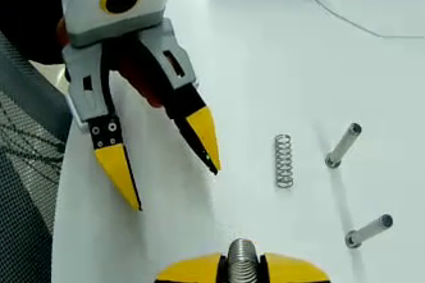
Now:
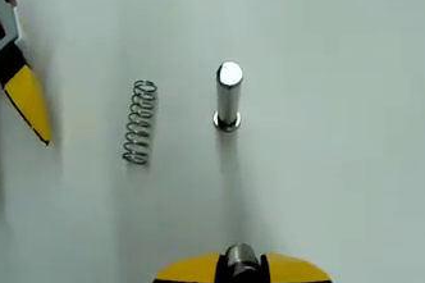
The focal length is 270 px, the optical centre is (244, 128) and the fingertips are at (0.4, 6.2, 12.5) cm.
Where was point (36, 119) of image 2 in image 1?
[208, 151]
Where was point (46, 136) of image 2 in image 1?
[217, 166]
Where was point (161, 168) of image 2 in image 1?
[299, 192]
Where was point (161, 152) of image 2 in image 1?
[298, 180]
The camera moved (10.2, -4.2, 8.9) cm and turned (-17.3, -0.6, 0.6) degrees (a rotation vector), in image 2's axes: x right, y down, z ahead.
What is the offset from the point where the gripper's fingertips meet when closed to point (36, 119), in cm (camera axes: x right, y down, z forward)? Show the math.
In image 1: (208, 151)
Lens distortion: too large to triangulate
Depth ≈ 13.5 cm
Right of the camera ≈ -13.2 cm
Down from the camera ≈ -0.6 cm
From the fingertips = (right, down, depth) - fingertips = (-13.2, -0.6, 13.5) - (0.4, 6.2, 12.5) = (-13.6, -6.8, 1.0) cm
Would the fingertips close on that exact spot? no
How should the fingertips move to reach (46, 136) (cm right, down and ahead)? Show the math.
In image 1: (217, 166)
Lens distortion: too large to triangulate
Depth ≈ 14.7 cm
Right of the camera ≈ -13.3 cm
Down from the camera ≈ 0.5 cm
From the fingertips = (right, down, depth) - fingertips = (-13.3, 0.5, 14.7) - (0.4, 6.2, 12.5) = (-13.7, -5.7, 2.2) cm
Would the fingertips close on that exact spot? no
